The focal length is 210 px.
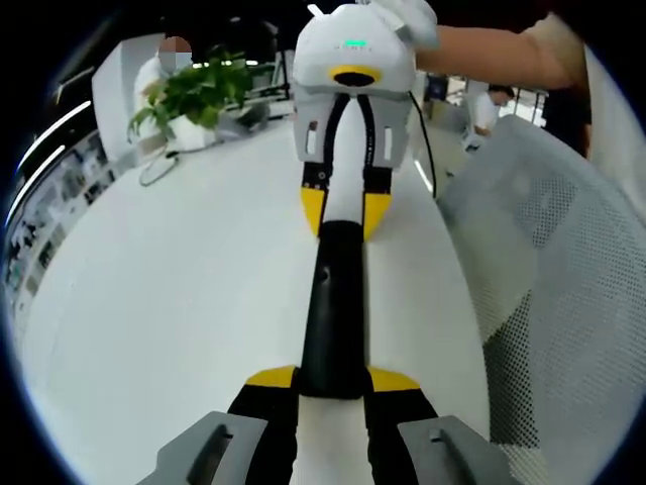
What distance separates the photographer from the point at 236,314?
0.15 metres

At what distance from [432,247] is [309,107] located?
16.3 centimetres

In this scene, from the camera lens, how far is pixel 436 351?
0.12 m

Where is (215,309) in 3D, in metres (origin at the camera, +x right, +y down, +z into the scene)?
(-0.095, 0.041, 0.151)

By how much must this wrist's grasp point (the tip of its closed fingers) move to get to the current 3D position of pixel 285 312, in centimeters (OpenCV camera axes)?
(-3.3, -1.1, 2.7)

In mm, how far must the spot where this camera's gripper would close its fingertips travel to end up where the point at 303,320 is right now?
29

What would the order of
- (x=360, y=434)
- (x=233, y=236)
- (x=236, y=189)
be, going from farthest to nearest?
(x=236, y=189) > (x=233, y=236) > (x=360, y=434)

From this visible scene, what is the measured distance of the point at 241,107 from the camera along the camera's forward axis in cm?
50.0

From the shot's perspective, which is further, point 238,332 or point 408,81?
point 238,332

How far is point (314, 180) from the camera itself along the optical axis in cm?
17.0

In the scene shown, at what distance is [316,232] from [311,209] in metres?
0.02

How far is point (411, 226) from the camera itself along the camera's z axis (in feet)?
0.68

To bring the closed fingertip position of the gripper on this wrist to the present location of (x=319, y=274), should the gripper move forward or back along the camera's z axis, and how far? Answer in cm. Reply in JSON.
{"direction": "forward", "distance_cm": 2.7}

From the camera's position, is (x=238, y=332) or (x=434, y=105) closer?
(x=238, y=332)

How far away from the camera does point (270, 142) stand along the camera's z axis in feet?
1.35

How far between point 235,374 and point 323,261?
104 millimetres

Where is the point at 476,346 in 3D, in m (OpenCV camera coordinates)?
(0.105, 0.064, 0.122)

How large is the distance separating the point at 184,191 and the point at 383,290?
0.36 m

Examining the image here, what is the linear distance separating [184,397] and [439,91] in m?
4.09

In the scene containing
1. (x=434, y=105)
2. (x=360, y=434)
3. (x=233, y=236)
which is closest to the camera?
(x=360, y=434)

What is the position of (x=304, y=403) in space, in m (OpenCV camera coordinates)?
(-0.017, 0.084, 0.103)

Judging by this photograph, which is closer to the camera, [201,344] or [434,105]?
[201,344]

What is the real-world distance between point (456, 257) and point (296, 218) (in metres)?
0.17

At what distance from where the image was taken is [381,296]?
0.514 ft

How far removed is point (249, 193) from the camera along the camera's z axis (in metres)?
0.27

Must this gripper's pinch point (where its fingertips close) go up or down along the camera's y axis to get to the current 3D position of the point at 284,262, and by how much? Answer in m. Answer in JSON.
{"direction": "up", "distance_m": 0.047}

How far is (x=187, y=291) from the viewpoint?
162 millimetres
